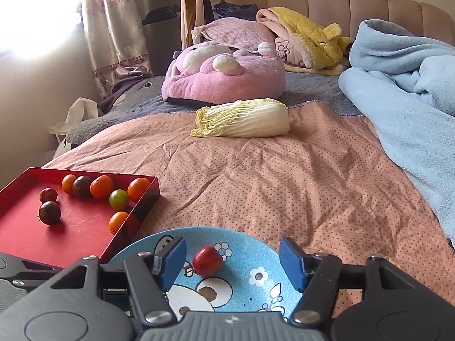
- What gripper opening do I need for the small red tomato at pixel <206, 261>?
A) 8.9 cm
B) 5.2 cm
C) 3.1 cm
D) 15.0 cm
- C)
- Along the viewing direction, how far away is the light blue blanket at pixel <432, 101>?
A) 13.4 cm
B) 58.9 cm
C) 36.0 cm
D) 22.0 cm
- C)
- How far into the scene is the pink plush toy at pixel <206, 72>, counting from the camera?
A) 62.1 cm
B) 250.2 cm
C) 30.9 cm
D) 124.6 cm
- A)
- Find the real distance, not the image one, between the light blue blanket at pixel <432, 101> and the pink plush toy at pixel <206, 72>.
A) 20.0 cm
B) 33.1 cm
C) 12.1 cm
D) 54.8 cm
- D)
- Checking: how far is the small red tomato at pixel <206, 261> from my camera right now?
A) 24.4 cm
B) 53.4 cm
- A)
